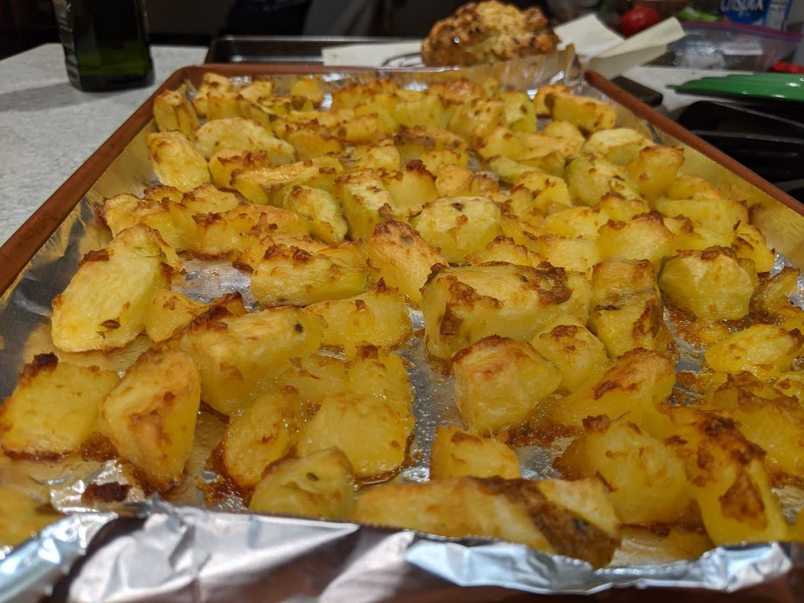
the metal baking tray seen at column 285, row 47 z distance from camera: 108.1 centimeters
